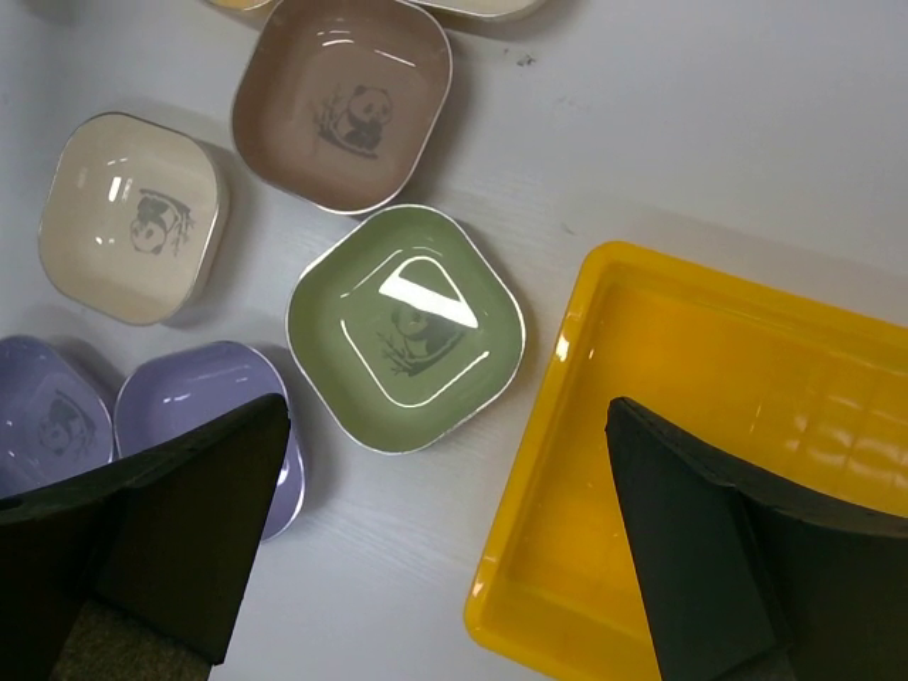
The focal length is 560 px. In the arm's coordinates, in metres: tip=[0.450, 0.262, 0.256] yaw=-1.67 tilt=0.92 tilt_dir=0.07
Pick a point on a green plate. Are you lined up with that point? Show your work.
Green plate: pixel (407, 334)
Spot straight below the gripper: (536, 377)
Gap right in the picture ≈ -0.089 m
Gap up in the picture ≈ 0.029 m
Picture right, in the arm's axes = (cos(yaw), sin(yaw)) = (cos(-1.67), sin(-1.67)) = (-0.099, -0.995)
Picture up, in the arm's axes = (-sin(yaw), cos(yaw)) = (0.995, -0.099)
Move = gap right × picture right + gap up × picture up = -0.089 × (-0.099, -0.995) + 0.029 × (0.995, -0.099) = (0.038, 0.086) m
New position = tip + move = (0.450, 0.262) + (0.038, 0.086) = (0.488, 0.348) m
Length of the move = √(0.038² + 0.086²) = 0.094 m
Lined up (within 0.02 m)? 0.094 ≥ 0.02, so no
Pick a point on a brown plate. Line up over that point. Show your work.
Brown plate: pixel (342, 92)
Spot straight below the gripper: (536, 377)
Gap right in the picture ≈ -0.138 m
Gap up in the picture ≈ 0.204 m
Picture right, in the arm's axes = (cos(yaw), sin(yaw)) = (cos(-1.67), sin(-1.67)) = (-0.099, -0.995)
Picture up, in the arm's axes = (-sin(yaw), cos(yaw)) = (0.995, -0.099)
Move = gap right × picture right + gap up × picture up = -0.138 × (-0.099, -0.995) + 0.204 × (0.995, -0.099) = (0.217, 0.117) m
New position = tip + move = (0.450, 0.262) + (0.217, 0.117) = (0.667, 0.379) m
Length of the move = √(0.217² + 0.117²) = 0.247 m
Lined up before the move (within 0.02 m)? 0.247 ≥ 0.02, so no
